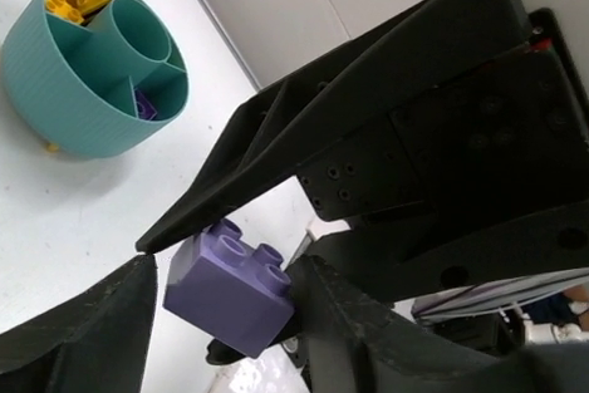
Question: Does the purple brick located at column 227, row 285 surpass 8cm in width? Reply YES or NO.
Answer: NO

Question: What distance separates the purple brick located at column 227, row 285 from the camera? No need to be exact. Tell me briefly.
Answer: Maybe 13cm.

